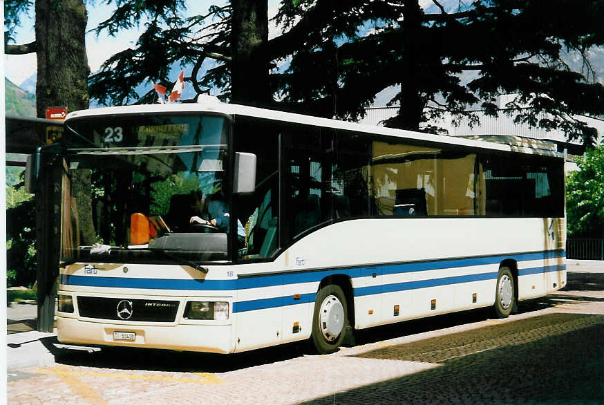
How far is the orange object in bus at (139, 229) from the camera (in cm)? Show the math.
Edge pixels: (139, 212), (139, 245)
Actual size: about 35.3 cm
Apparent size = 245 - 212 = 33 px
Focal length: about 930 px
Distance = focal length * actual size / apparent size = 930 * 35.3 / 33 = 994.8 cm
